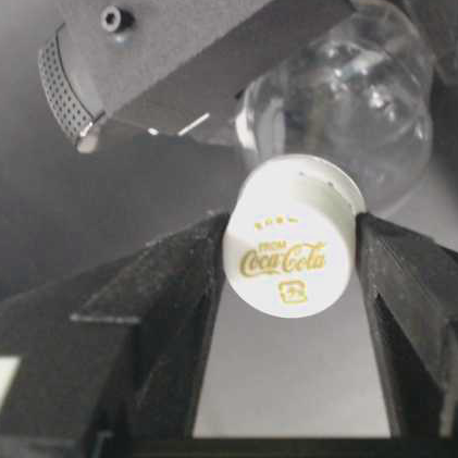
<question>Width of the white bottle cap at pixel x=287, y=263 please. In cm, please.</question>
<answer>3.1</answer>
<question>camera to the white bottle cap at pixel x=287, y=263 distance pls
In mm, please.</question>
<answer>170</answer>
